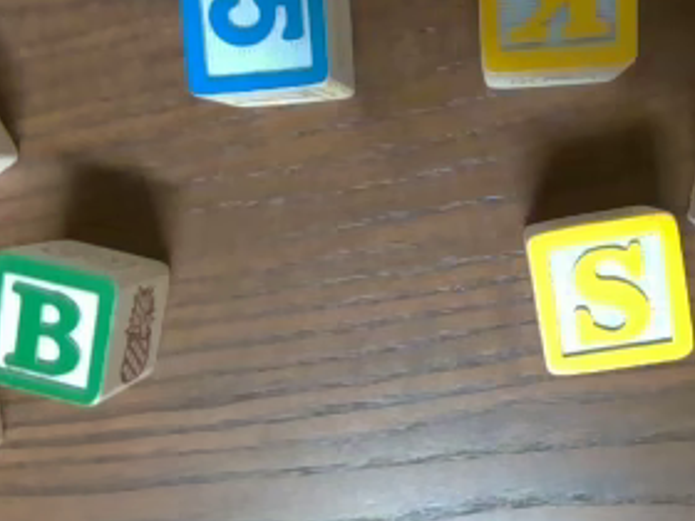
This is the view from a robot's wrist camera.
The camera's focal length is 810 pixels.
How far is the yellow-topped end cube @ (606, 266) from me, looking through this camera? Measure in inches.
6.4 inches
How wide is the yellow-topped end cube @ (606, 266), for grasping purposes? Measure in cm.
2.9 centimetres
